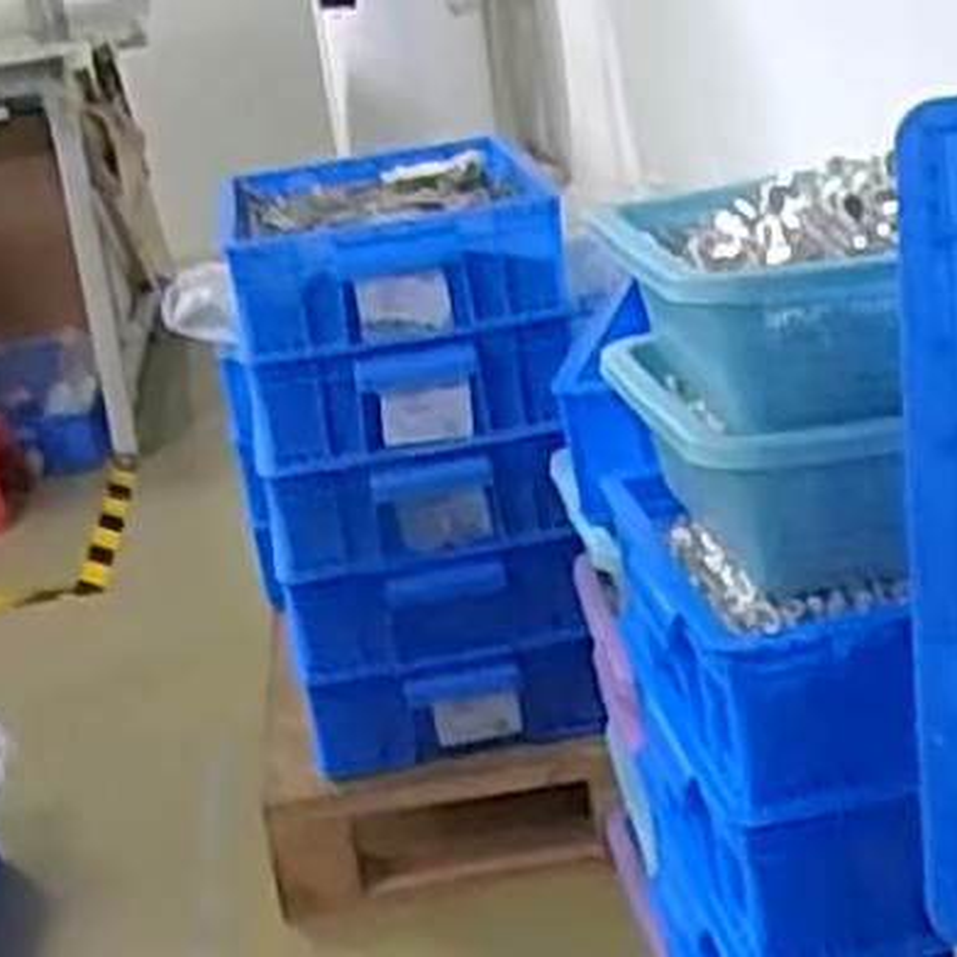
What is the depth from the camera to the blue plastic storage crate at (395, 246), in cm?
173.1
